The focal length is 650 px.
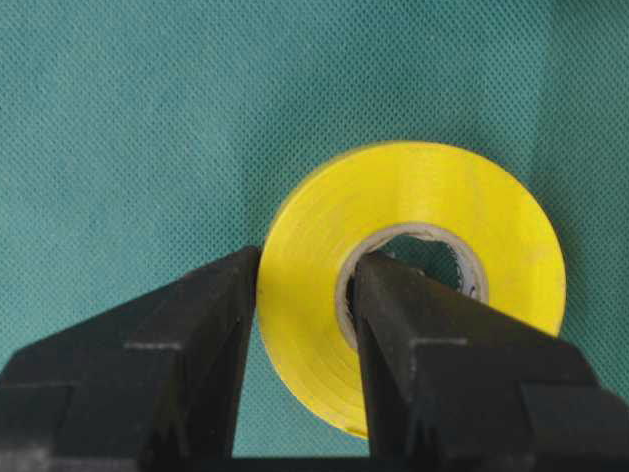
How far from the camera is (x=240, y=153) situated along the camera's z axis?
6.21 inches

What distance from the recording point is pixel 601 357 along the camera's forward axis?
6.68 inches

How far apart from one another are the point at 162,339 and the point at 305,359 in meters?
0.057

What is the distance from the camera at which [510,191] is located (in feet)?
0.456

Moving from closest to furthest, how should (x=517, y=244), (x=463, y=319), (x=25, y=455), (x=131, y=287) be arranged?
(x=25, y=455), (x=463, y=319), (x=517, y=244), (x=131, y=287)

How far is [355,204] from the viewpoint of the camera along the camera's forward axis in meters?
0.138

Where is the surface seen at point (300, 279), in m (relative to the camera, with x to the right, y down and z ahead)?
(-0.003, 0.010, 0.142)

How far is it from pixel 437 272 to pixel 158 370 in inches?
3.64

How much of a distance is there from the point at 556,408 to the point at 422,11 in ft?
0.348

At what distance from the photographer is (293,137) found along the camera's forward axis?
0.158m

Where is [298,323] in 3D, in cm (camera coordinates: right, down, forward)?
(-0.4, 1.9, 14.4)

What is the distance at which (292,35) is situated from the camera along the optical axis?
154mm

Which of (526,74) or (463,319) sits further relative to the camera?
(526,74)

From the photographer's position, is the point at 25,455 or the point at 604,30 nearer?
the point at 25,455

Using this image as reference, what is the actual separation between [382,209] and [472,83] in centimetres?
4.3

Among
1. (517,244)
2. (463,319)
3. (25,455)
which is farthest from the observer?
(517,244)

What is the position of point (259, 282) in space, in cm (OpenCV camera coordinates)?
(-1.2, 1.0, 14.2)

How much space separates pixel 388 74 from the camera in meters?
0.156

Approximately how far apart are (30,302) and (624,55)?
0.518 ft

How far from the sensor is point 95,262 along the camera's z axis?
0.161 metres

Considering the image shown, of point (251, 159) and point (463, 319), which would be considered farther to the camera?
point (251, 159)

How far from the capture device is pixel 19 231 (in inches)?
6.25
